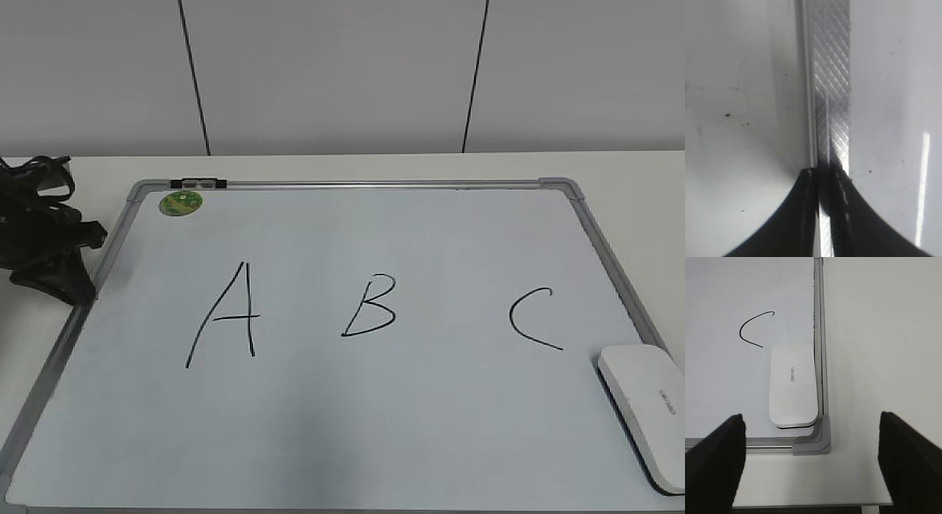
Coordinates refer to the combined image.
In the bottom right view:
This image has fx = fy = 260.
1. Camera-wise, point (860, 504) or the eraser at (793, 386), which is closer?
Point (860, 504).
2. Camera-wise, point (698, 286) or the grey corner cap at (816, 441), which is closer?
The grey corner cap at (816, 441).
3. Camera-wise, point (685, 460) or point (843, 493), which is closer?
Point (685, 460).
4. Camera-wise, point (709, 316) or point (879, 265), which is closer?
Point (709, 316).
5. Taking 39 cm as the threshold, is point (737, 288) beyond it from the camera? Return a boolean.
True
